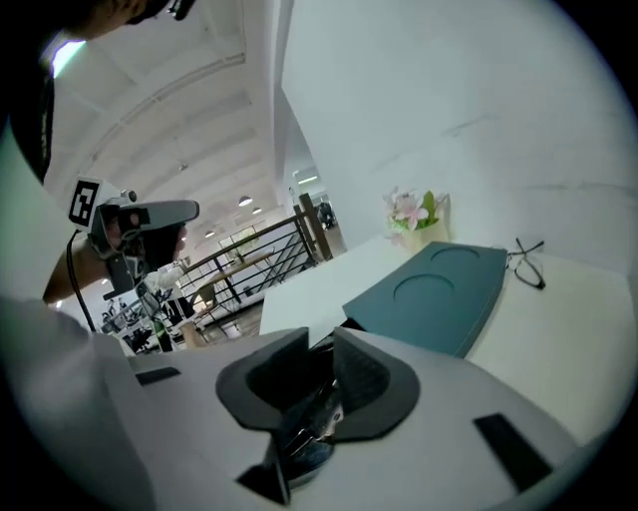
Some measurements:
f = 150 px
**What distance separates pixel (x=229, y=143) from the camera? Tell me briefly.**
Relative to the camera, pixel (x=229, y=143) sits at a depth of 3.23 m.

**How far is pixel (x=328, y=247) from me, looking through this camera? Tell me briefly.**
In this image, the depth of pixel (x=328, y=247) is roughly 2.63 m.

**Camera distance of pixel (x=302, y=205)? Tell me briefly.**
The camera sees pixel (x=302, y=205) at a depth of 2.36 m.

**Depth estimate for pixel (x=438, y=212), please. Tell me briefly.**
The distance from the camera to pixel (x=438, y=212) is 0.36 m.

